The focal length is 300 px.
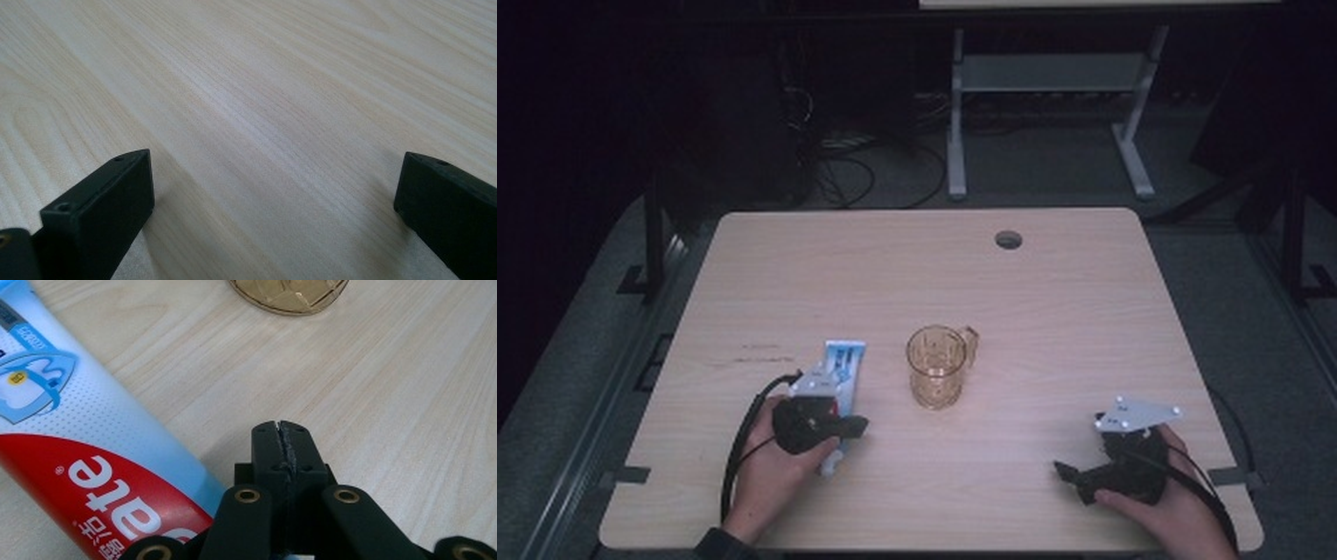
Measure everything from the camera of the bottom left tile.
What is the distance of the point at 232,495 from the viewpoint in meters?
0.071

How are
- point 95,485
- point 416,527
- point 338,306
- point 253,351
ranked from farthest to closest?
point 338,306 > point 253,351 > point 416,527 > point 95,485

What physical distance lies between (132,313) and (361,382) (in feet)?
0.384

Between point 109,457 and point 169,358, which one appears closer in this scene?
point 109,457

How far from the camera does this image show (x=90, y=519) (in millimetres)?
83

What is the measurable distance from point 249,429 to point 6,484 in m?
0.090

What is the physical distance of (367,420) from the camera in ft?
0.472

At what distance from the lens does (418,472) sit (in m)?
0.136

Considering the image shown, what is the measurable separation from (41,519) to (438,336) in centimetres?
21.7

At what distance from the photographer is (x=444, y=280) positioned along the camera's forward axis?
8.17 inches

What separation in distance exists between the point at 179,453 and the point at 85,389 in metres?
0.041

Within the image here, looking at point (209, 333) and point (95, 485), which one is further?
point (209, 333)

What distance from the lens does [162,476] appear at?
0.088m

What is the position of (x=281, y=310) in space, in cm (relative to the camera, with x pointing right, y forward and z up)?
(1.7, 16.0, 5.8)

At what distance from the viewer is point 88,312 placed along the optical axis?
142 millimetres

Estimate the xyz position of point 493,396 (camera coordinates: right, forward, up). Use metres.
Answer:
(0.136, 0.166, 0.013)

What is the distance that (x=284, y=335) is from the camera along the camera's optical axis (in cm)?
15.7

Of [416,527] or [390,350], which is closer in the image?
[416,527]

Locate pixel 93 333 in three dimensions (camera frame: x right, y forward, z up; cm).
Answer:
(-7.0, 13.7, 3.9)

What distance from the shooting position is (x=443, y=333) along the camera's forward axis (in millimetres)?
183

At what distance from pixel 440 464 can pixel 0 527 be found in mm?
177

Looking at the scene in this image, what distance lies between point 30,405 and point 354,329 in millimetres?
154

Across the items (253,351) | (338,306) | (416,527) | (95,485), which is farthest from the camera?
(338,306)
